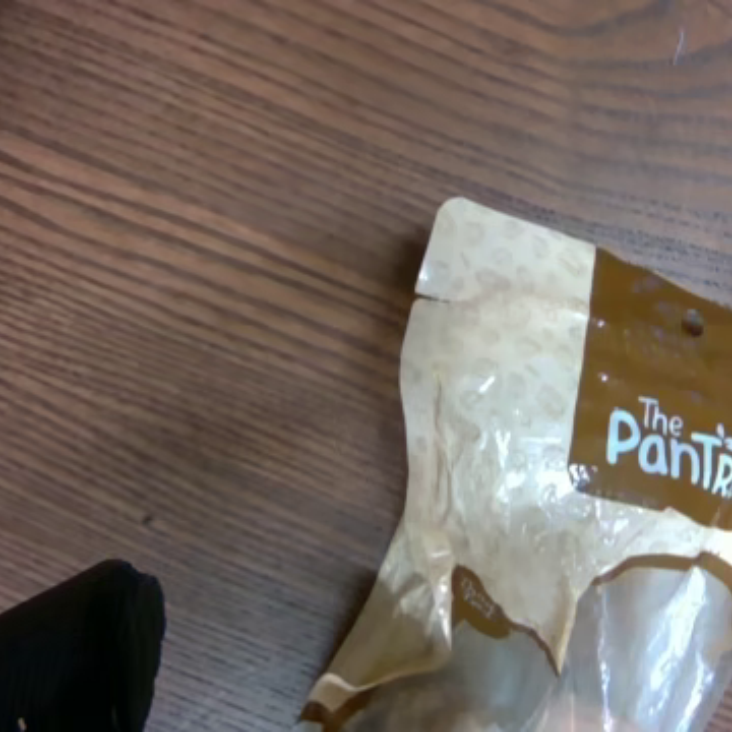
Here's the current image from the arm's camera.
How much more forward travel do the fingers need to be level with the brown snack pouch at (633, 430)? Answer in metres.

0.065 m

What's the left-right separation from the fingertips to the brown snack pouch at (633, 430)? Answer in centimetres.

4.1 cm to the right

